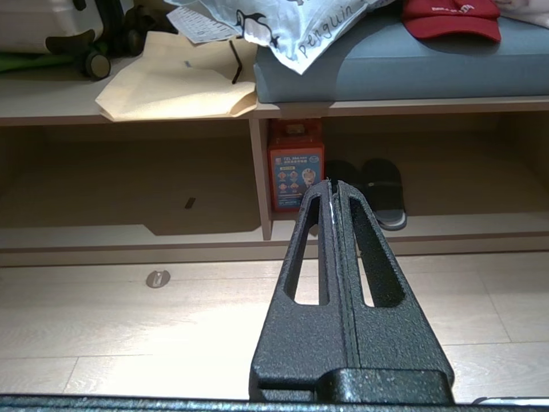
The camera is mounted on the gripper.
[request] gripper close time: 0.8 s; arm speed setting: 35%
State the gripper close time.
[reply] The gripper close time is 0.8 s.
[request] Need depth of the shoe shelf at (476, 224) from the camera.
[reply] It's about 36.5 in away.
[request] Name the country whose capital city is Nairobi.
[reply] Kenya
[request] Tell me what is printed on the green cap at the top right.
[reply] The cap at the top right is red, not green, and the small light marking on its front is too unclear to read.
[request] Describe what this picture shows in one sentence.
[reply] A dark gripper points toward a low wooden unit with a red cap, a blue-grey cushion, a penguin-print bag and a tan envelope-like item on top, and an orange-red box and dark slippers in the compartments below.
[request] The shoe shelf at (476, 224) from pixel (214, 123), distance?
[reply] 34.2 in or so.
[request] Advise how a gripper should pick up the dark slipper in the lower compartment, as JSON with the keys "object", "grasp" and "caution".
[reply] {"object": "dark slipper", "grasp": "pinch it gently by one side edge", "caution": "avoid hitting the shelf above or the orange-red box beside it"}
